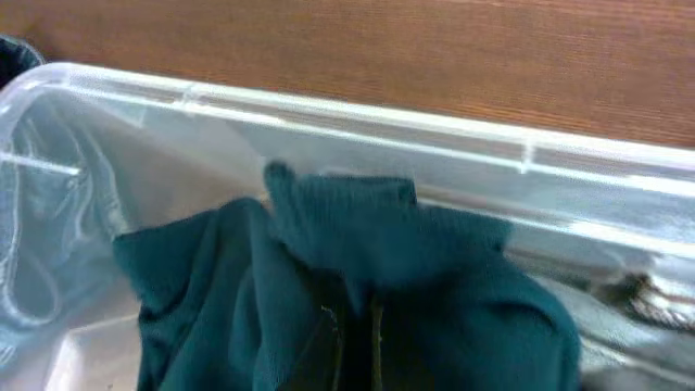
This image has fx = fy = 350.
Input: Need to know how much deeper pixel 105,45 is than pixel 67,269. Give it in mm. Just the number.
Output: 70
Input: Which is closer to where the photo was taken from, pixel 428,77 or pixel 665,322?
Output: pixel 665,322
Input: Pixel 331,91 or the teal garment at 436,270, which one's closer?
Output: teal garment at 436,270
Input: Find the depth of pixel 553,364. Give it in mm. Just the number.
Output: 106
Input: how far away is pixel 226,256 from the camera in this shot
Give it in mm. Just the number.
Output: 154
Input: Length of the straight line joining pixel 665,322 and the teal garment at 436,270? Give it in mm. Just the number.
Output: 88
